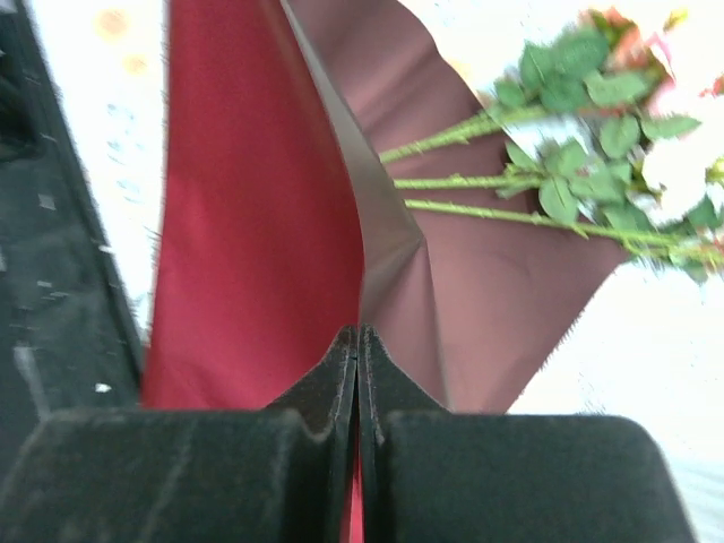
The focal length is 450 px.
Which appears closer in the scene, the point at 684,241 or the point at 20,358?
the point at 20,358

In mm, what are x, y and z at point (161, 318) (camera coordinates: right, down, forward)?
(-153, 32, 336)

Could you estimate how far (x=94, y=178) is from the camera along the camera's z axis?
1.139ft

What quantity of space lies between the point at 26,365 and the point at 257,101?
0.854 ft

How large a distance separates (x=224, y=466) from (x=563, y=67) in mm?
429

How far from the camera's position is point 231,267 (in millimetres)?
349

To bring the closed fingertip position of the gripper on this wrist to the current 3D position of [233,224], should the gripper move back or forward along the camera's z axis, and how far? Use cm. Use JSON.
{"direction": "forward", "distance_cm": 20.3}

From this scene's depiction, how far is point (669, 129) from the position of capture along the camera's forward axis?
40.1cm

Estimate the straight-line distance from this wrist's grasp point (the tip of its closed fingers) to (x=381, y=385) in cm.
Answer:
5.8

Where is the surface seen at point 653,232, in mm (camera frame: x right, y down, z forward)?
(274, -42, 414)

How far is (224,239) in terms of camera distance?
0.351m

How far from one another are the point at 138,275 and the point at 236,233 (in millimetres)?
82

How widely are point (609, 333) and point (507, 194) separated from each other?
16.3cm

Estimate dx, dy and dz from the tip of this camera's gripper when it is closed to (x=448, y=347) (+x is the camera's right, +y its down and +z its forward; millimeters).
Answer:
(75, 41, 229)

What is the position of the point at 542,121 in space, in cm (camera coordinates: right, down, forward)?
(17.7, -15.2, 43.3)

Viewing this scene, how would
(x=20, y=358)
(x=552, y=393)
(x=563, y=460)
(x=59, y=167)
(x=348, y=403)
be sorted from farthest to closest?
(x=552, y=393)
(x=59, y=167)
(x=20, y=358)
(x=348, y=403)
(x=563, y=460)

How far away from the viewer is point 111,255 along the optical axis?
34.2 cm

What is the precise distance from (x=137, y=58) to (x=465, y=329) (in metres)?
0.360

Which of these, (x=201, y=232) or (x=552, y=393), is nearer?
(x=201, y=232)

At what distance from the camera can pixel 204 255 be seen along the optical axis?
34.8 cm

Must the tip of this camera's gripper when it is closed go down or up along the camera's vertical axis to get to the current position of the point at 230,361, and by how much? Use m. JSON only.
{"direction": "down", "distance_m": 0.046}

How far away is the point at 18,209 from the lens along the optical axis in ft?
1.100

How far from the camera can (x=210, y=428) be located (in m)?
0.033

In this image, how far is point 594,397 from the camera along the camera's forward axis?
398 millimetres

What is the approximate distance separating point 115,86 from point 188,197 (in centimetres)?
11.3

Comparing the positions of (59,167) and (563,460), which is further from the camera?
(59,167)

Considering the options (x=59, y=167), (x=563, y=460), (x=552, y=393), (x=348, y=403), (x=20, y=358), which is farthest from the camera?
(x=552, y=393)
